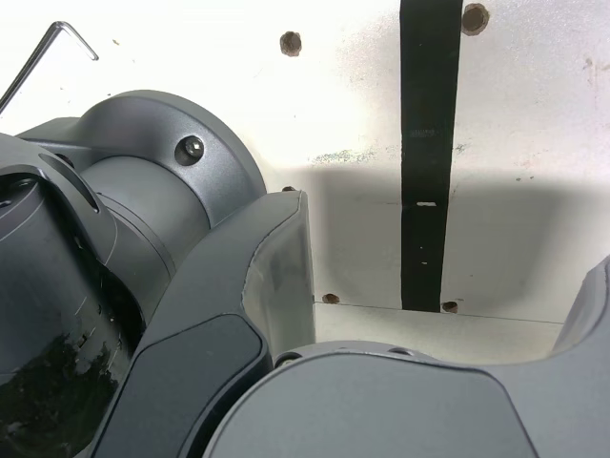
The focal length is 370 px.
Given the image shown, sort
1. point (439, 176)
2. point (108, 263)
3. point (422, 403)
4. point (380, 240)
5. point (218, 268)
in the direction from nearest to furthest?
point (422, 403)
point (218, 268)
point (108, 263)
point (439, 176)
point (380, 240)

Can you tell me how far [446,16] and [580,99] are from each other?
0.055 m

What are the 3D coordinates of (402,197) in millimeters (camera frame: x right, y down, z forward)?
(45, -15, 167)

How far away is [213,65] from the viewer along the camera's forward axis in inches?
6.02

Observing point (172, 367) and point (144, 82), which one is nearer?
point (172, 367)

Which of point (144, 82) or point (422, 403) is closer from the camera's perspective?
point (422, 403)

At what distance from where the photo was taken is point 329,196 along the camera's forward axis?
0.176 metres

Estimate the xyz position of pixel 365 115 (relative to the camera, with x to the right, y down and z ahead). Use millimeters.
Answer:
(26, -46, 150)

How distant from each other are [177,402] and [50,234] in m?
0.064

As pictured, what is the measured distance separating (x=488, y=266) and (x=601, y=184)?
0.056 metres

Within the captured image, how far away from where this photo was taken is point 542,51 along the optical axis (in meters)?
0.123

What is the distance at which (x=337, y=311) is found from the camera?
0.722ft

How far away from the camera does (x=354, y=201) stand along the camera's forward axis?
0.572 feet

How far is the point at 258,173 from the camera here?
0.577ft

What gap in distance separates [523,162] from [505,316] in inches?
3.43

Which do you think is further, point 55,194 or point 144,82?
point 144,82

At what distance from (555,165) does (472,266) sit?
0.058 metres

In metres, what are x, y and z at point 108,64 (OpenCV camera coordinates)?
(-0.086, -0.073, 0.163)

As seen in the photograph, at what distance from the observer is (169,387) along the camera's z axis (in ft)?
0.207

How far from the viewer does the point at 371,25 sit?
131 millimetres

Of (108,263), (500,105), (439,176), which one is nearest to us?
(108,263)

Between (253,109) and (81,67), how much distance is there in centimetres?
8.2

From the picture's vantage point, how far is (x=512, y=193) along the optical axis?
0.154m
